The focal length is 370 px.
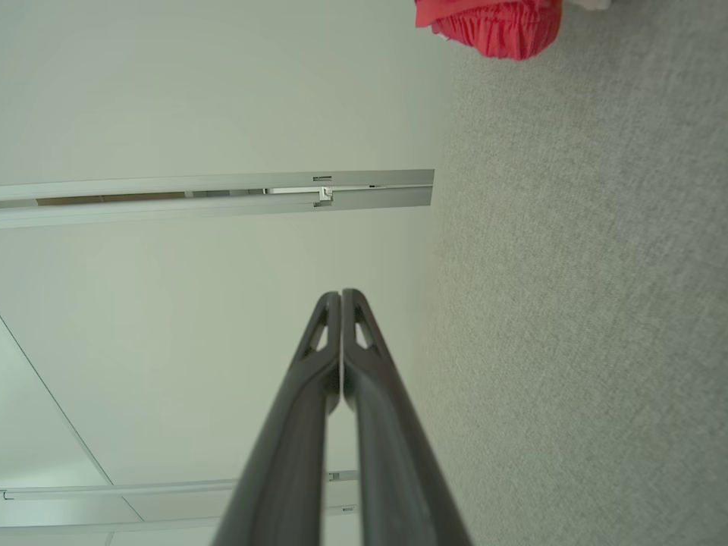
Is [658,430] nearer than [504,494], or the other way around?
[658,430]

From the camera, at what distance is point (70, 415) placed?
0.940 meters

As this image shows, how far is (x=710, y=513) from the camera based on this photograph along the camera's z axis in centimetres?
13.6

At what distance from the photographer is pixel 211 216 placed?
70.2 cm

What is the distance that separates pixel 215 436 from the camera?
3.498ft

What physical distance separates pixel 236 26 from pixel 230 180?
24.9 cm

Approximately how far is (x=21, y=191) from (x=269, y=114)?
1.580ft

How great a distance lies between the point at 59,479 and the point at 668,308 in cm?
159.4

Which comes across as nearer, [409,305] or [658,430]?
[658,430]

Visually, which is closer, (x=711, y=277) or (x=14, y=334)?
(x=711, y=277)

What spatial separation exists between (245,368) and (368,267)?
41.9cm

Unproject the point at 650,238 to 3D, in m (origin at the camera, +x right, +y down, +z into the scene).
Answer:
(0.110, -0.013, 0.152)

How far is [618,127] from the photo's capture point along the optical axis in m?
0.162

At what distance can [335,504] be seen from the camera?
1.256m

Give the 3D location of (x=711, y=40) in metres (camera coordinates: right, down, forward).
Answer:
(0.113, -0.076, 0.124)

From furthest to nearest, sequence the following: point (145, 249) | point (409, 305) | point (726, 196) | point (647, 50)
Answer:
1. point (409, 305)
2. point (145, 249)
3. point (647, 50)
4. point (726, 196)

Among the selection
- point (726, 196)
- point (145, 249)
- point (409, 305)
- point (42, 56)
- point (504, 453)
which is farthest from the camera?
point (409, 305)

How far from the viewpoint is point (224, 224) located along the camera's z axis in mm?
718

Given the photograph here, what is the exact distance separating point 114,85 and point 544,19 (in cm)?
67.4

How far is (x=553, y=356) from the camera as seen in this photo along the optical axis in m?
0.212

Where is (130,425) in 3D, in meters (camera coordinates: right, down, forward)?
(-0.653, 0.429, 0.992)

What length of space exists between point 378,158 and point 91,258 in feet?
1.985

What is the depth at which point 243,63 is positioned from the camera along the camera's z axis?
584mm
